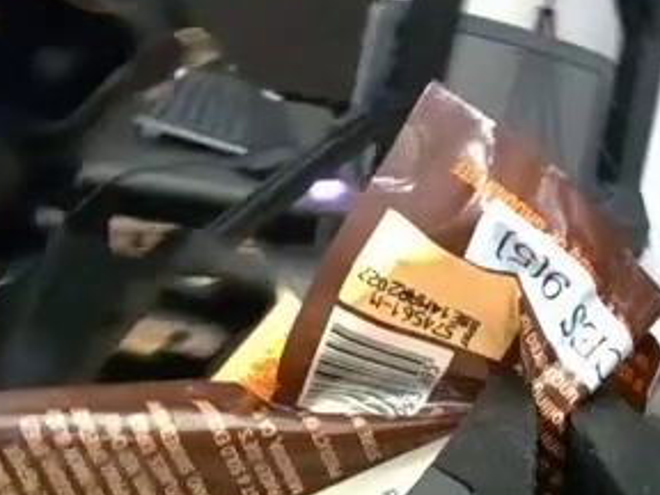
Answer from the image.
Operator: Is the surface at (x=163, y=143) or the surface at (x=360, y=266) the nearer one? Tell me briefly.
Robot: The surface at (x=360, y=266) is closest.
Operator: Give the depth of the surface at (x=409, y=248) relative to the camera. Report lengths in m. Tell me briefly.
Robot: 0.105 m, roughly.
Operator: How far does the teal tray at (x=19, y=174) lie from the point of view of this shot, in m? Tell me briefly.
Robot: I can't find the teal tray in this picture.
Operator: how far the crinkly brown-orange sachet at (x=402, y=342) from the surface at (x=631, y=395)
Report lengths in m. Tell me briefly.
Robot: Just about 0.032 m.
